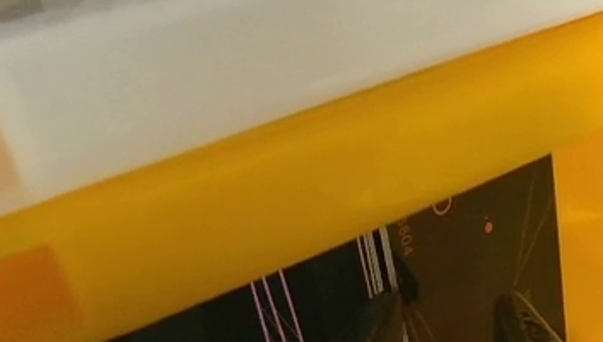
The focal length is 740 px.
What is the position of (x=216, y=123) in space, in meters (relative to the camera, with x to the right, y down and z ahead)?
(-0.006, -0.003, 0.053)

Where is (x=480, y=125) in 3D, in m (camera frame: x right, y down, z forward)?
(0.016, -0.004, 0.063)

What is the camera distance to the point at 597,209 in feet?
0.52

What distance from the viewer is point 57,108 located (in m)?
0.05

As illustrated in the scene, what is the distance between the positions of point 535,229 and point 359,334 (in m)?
0.07

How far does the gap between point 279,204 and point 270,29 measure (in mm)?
12

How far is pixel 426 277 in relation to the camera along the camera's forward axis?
0.511 ft

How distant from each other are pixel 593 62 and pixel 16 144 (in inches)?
1.94

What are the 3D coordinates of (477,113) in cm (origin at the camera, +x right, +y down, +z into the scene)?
(1.5, -0.5, 6.2)

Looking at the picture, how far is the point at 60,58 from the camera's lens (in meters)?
0.05

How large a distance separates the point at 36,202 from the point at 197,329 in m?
0.09

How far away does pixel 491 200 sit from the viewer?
0.523 ft

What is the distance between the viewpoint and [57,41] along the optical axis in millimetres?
48

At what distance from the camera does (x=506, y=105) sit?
0.06 m

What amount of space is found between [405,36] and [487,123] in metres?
0.01

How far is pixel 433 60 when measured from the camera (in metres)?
0.06

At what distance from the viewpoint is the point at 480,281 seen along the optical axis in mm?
163
